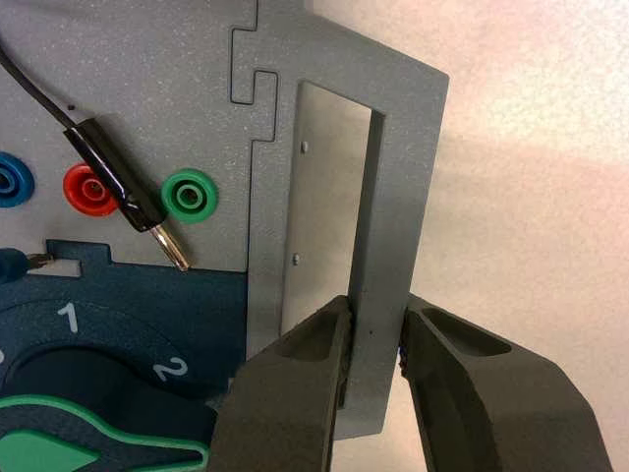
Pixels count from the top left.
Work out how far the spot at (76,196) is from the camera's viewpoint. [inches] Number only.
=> 4.2
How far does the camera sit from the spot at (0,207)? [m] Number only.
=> 0.110
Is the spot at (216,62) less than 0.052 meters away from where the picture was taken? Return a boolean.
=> False
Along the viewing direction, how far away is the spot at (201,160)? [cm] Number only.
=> 10.5
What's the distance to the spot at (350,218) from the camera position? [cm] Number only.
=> 19.3
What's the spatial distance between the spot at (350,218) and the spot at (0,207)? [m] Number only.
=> 0.126
